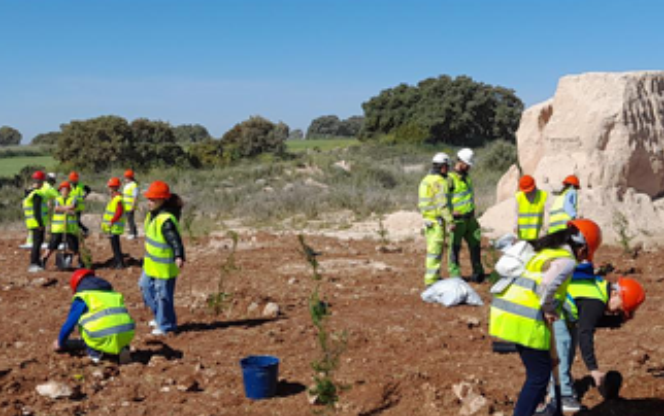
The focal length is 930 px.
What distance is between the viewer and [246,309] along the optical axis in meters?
10.5

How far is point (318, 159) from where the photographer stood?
133 feet

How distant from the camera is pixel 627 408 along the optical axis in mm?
6646

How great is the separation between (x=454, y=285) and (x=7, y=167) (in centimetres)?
3634

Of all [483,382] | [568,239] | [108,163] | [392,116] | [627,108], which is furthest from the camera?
[392,116]

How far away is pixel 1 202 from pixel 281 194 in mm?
8649

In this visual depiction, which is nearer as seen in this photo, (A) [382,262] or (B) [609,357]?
(B) [609,357]

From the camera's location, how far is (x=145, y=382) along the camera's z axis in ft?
24.9

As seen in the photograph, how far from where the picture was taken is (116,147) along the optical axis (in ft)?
141

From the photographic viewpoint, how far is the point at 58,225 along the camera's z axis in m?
13.5

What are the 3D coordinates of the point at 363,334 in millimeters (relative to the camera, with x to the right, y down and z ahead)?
(308, 1238, 8965)

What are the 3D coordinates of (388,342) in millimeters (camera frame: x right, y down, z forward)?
(527, 1267, 8613)

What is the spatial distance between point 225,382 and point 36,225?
720 centimetres

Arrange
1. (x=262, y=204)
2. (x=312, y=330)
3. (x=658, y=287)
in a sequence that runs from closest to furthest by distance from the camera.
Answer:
(x=312, y=330) < (x=658, y=287) < (x=262, y=204)

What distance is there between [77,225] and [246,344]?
5444 mm

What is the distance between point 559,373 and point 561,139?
1166cm

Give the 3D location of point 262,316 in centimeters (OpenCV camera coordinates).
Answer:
(-77, 121, 1023)

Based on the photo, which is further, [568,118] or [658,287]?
[568,118]

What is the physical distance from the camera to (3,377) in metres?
7.72

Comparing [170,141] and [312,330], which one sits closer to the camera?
[312,330]

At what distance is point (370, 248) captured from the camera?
1567 cm

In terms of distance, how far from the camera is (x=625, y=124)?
1680 cm

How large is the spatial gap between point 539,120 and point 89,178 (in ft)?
80.3
